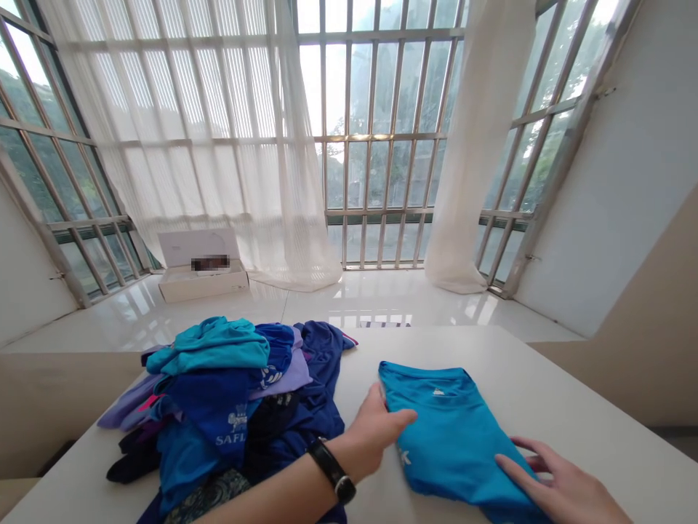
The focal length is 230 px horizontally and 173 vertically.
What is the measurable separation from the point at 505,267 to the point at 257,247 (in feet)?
3.722

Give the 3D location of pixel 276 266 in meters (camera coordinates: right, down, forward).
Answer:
(-0.385, 0.033, 1.139)

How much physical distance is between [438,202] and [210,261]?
3.899ft

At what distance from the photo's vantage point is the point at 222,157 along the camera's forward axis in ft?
3.053

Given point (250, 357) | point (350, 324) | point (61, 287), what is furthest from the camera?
point (350, 324)

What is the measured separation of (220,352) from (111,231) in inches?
47.83

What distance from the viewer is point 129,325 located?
42.31 inches

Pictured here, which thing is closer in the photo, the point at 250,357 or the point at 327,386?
the point at 250,357

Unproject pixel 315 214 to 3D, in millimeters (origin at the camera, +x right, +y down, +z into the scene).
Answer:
(-164, -302, 1061)

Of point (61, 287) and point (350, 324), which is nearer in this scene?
point (61, 287)

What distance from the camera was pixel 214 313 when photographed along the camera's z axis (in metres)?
1.464

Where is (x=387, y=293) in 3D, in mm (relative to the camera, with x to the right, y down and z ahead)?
(223, 253, 1429)

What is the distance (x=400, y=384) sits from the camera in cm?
45.0

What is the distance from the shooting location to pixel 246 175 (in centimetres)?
96.5

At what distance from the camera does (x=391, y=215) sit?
1.208 metres

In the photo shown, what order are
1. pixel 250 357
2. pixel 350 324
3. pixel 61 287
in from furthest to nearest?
pixel 350 324
pixel 61 287
pixel 250 357

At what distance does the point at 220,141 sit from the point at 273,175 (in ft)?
0.964

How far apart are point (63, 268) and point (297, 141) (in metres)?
1.175

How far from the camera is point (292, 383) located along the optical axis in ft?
1.310

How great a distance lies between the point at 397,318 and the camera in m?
1.545

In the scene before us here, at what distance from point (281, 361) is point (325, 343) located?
0.180m

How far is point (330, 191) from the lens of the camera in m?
1.144

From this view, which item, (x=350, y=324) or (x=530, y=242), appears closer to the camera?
(x=530, y=242)
